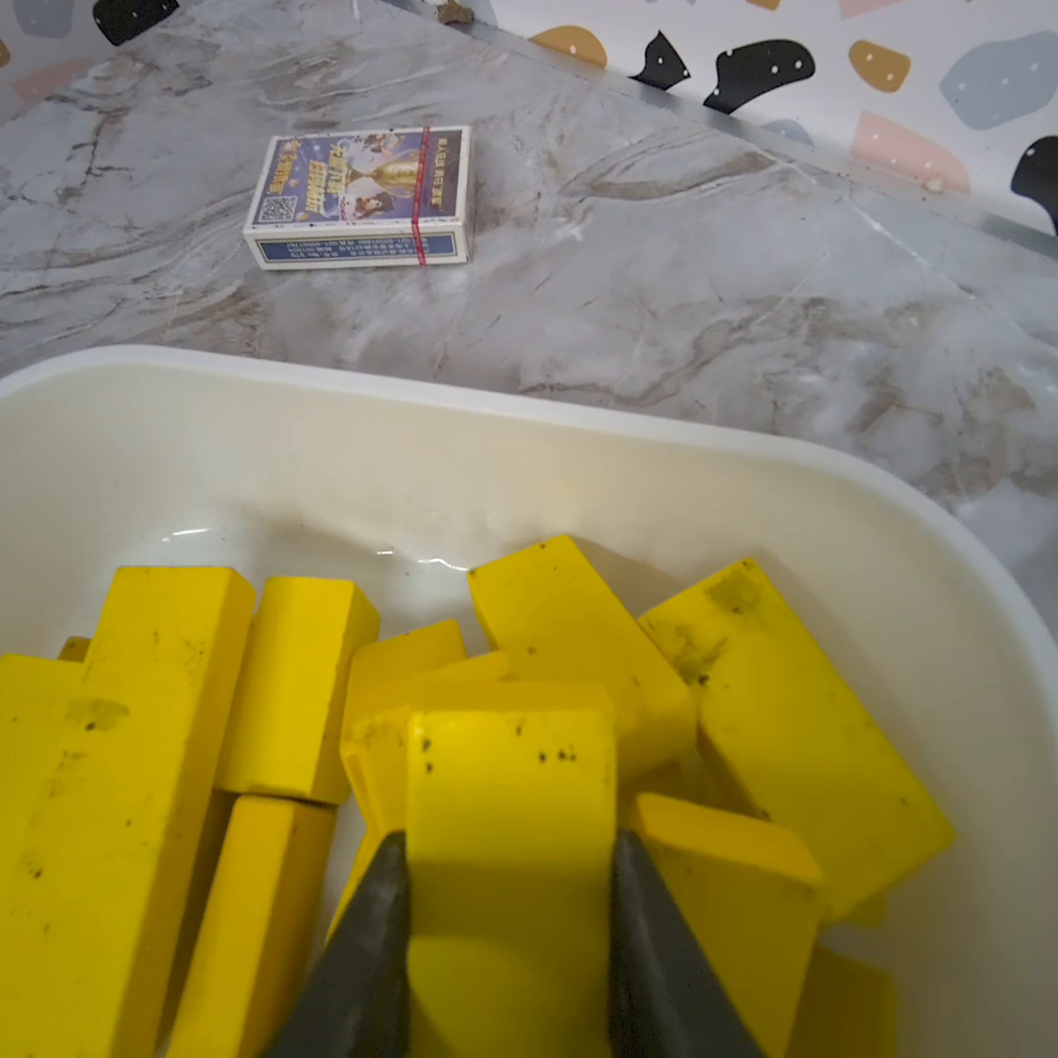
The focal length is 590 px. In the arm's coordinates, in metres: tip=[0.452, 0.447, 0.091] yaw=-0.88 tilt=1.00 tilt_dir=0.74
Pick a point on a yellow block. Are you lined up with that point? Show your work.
Yellow block: at (512, 769)
Spot straight below the gripper: (514, 864)
Error right in the image ≈ 0.001 m
Error up in the image ≈ 0.009 m
Image right, in the arm's axes = (cos(yaw), sin(yaw)) = (cos(-0.88), sin(-0.88)) = (0.637, -0.771)
Image up, in the arm's axes = (-sin(yaw), cos(yaw)) = (0.771, 0.637)
Move = error right × image right + error up × image up = 0.001 × (0.637, -0.771) + 0.009 × (0.771, 0.637) = (0.008, 0.005) m
Target = tip + move = (0.452, 0.447) + (0.008, 0.005) = (0.460, 0.452) m
Distance to move = √(0.008² + 0.005²) = 0.009 m
Lined up (within 0.02 m)? 0.009 < 0.02, so yes
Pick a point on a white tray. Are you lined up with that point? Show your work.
White tray: at (407, 395)
Spot straight below the gripper: (514, 864)
Error right in the image ≈ -0.025 m
Error up in the image ≈ 0.088 m
Image right, in the arm's axes = (cos(yaw), sin(yaw)) = (cos(-0.88), sin(-0.88)) = (0.637, -0.771)
Image up, in the arm's axes = (-sin(yaw), cos(yaw)) = (0.771, 0.637)
Move = error right × image right + error up × image up = -0.025 × (0.637, -0.771) + 0.088 × (0.771, 0.637) = (0.052, 0.075) m
Target = tip + move = (0.452, 0.447) + (0.052, 0.075) = (0.504, 0.522) m
Distance to move = √(0.052² + 0.075²) = 0.091 m
Lined up (within 0.02 m)? 0.091 ≥ 0.02, so no
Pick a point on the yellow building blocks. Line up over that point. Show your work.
Yellow building blocks: at (137, 733)
Spot straight below the gripper: (514, 864)
Error right in the image ≈ -0.078 m
Error up in the image ≈ 0.022 m
Image right, in the arm's axes = (cos(yaw), sin(yaw)) = (cos(-0.88), sin(-0.88)) = (0.637, -0.771)
Image up, in the arm's axes = (-sin(yaw), cos(yaw)) = (0.771, 0.637)
Move = error right × image right + error up × image up = -0.078 × (0.637, -0.771) + 0.022 × (0.771, 0.637) = (-0.033, 0.074) m
Target = tip + move = (0.452, 0.447) + (-0.033, 0.074) = (0.419, 0.521) m
Distance to move = √((-0.033)² + 0.074²) = 0.081 m
Lined up before the move (within 0.02 m)? 0.081 ≥ 0.02, so no
